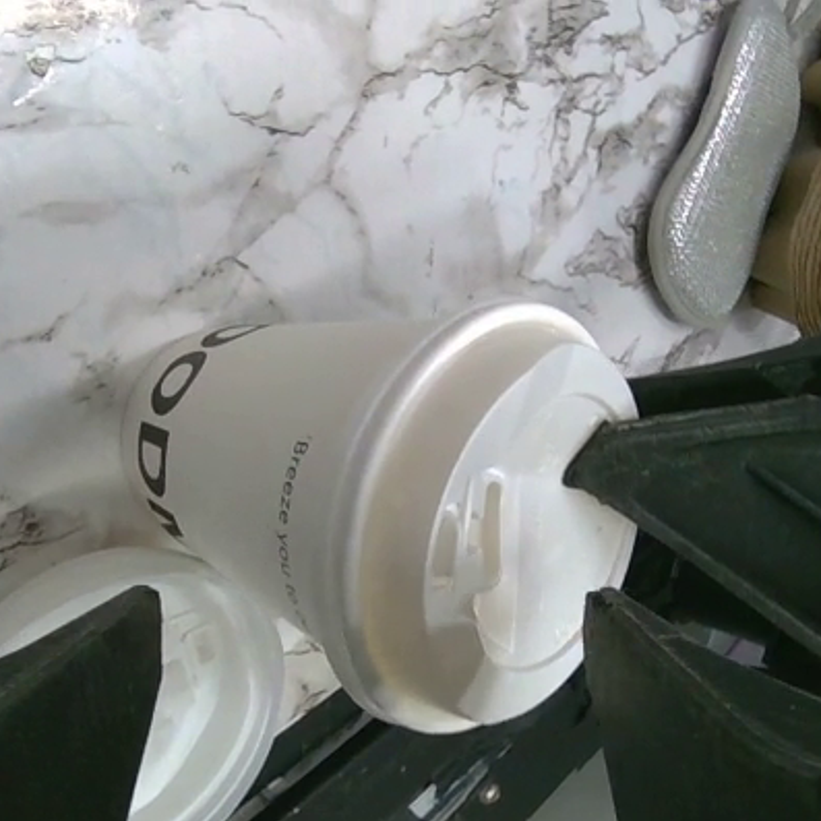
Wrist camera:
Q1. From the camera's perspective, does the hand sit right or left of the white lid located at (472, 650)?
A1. Left.

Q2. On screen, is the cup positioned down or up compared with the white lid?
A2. Up.

